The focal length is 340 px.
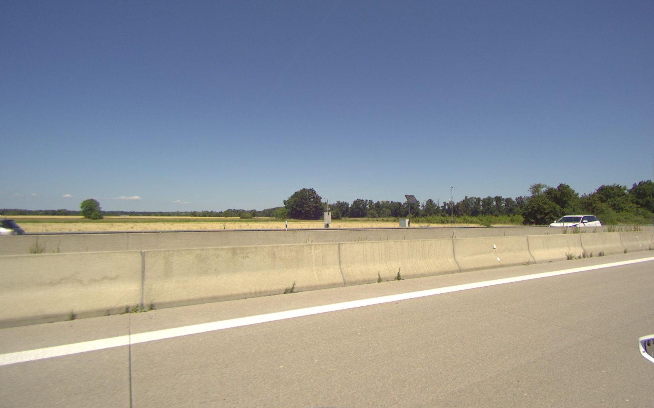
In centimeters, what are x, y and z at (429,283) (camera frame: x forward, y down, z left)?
(689, 152, -206)

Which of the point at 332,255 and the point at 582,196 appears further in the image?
the point at 582,196

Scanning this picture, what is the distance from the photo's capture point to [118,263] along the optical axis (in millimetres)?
4861

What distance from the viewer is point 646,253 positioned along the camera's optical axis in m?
12.5

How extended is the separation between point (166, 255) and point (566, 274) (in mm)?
8698

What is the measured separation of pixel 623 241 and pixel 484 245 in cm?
979

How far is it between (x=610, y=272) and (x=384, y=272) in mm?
6020

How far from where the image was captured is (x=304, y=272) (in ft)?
20.8

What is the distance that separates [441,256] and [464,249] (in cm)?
92

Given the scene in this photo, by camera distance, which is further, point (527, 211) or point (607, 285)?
point (527, 211)

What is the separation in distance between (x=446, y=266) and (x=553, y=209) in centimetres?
6986

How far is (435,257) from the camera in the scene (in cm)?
830

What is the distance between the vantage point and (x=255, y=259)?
235 inches

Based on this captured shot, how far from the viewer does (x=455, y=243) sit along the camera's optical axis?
8.75 meters

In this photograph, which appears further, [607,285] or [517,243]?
[517,243]

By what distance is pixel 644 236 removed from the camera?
52.3ft

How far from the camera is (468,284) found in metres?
6.80

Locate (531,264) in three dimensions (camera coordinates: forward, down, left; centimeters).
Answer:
(967, 159, -583)

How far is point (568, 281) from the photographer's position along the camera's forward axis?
24.3 ft

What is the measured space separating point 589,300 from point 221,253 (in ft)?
20.7

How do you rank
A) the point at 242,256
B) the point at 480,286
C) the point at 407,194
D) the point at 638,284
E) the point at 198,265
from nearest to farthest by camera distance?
1. the point at 198,265
2. the point at 242,256
3. the point at 480,286
4. the point at 638,284
5. the point at 407,194

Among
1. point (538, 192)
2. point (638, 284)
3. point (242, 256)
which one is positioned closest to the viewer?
point (242, 256)

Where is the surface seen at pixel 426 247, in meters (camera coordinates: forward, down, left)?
(8.20, 0.96, -2.37)
